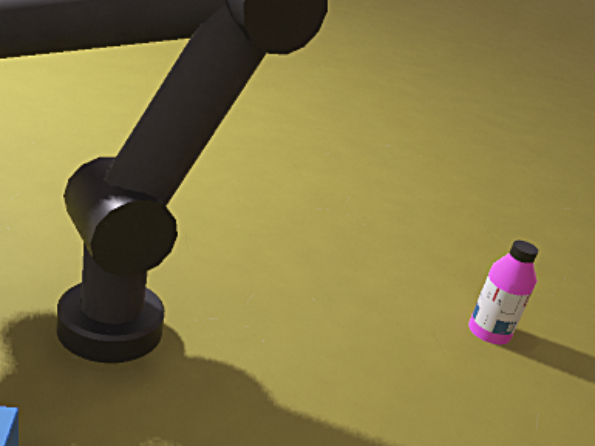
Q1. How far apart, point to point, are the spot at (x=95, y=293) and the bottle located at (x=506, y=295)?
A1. I get 46.0 cm.

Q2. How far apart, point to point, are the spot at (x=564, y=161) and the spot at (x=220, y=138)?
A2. I get 74.4 cm.

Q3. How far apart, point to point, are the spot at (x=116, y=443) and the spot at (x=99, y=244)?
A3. I get 17.3 cm.

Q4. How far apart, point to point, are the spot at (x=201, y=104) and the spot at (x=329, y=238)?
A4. I get 42.4 cm.

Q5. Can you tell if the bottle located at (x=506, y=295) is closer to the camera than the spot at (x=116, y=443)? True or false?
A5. False

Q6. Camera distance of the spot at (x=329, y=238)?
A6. Roughly 100.7 cm.

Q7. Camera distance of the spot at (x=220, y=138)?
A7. The depth is 123.8 cm.

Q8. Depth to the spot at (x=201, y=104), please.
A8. About 62.2 cm.

